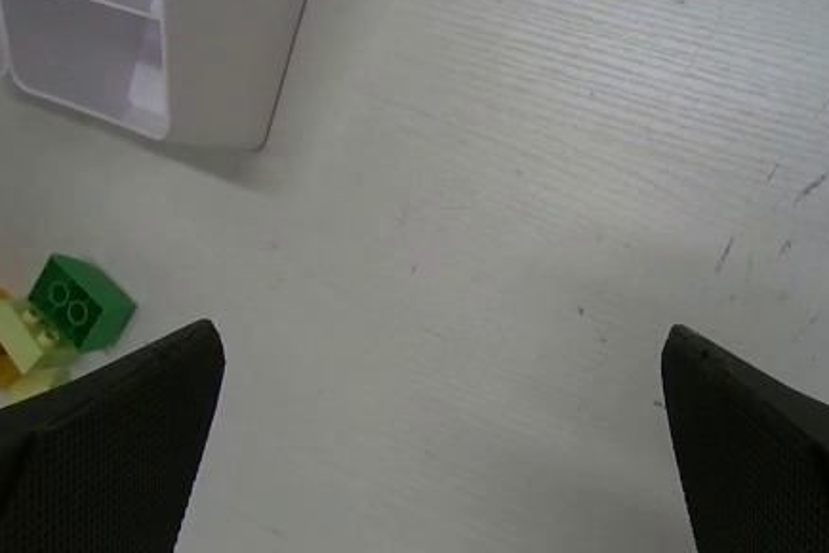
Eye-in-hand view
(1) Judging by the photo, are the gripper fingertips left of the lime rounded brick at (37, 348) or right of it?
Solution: right
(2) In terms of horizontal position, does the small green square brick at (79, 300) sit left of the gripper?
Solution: yes
